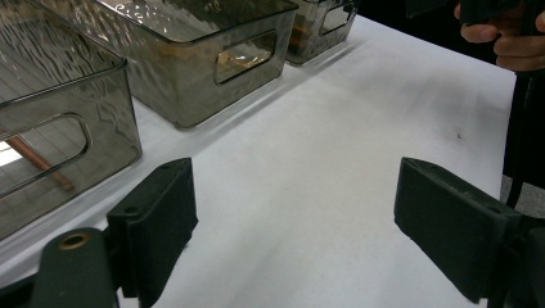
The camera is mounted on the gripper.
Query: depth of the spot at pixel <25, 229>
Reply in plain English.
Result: Somewhere near 155 mm.
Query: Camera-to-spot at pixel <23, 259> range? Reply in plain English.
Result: 145 mm or so.
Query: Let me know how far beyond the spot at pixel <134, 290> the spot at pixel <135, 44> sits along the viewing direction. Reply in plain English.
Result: It's 133 mm farther away.
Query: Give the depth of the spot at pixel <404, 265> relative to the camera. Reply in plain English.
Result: That's 181 mm.
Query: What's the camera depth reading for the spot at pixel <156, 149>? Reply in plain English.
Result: Depth: 214 mm.
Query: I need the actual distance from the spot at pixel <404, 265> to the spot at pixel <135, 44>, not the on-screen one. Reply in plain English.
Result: It's about 242 mm.
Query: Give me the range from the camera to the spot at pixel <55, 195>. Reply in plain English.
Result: It's roughly 160 mm from the lens.
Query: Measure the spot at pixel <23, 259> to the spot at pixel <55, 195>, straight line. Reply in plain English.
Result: Just about 35 mm.
